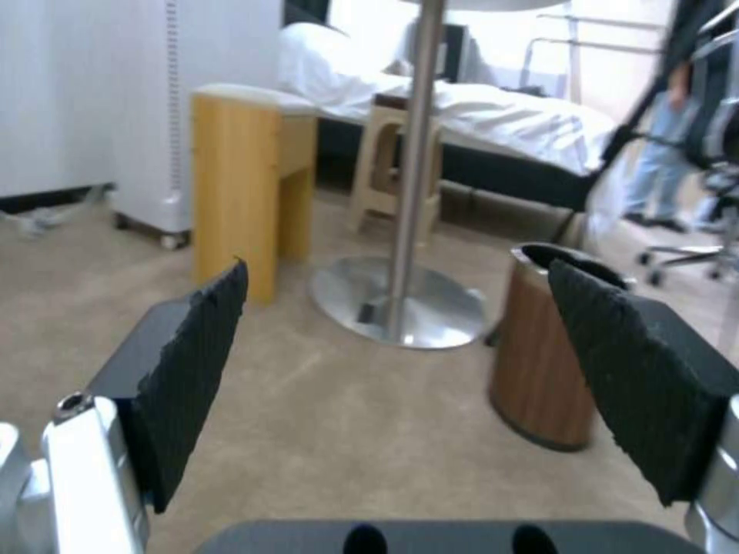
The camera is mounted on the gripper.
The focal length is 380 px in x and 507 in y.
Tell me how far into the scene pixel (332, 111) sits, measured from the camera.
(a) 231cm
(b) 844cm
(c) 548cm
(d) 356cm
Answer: (a) 231cm
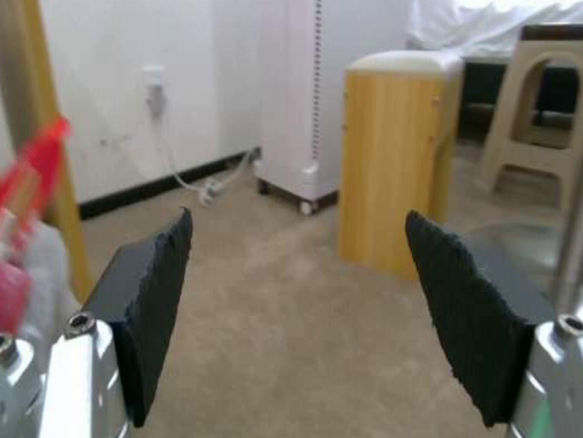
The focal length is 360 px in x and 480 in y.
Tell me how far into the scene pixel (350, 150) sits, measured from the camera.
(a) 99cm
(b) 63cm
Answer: (a) 99cm
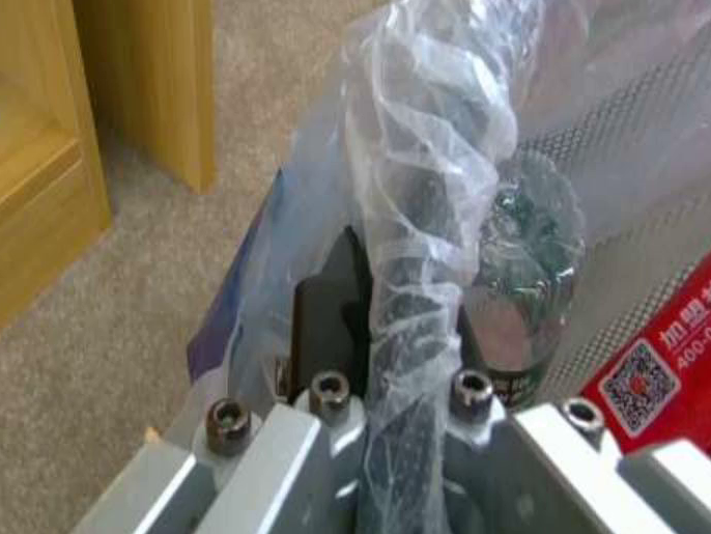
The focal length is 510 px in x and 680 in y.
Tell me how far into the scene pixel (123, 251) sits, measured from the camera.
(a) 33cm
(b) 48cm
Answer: (b) 48cm
